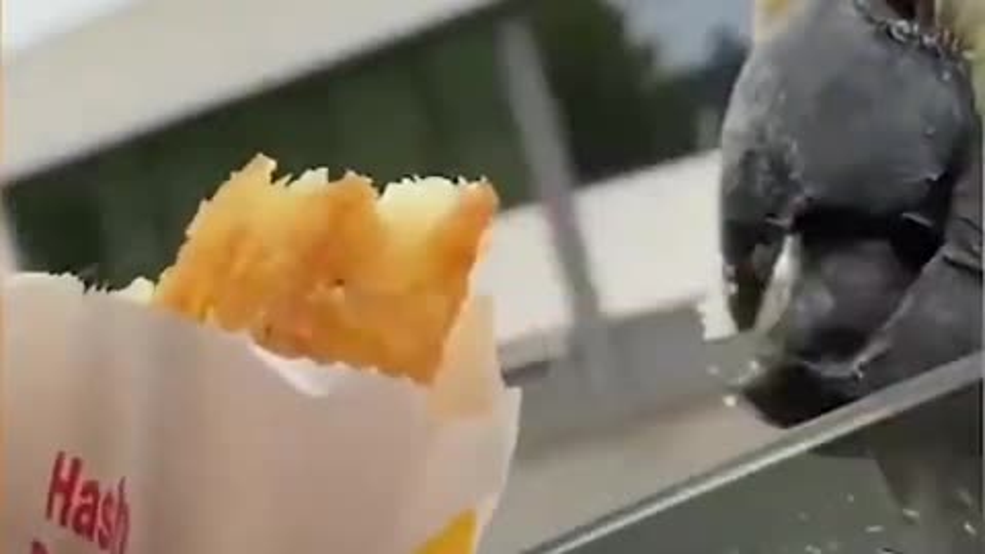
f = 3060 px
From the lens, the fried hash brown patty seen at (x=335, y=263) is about 64.4 cm away.
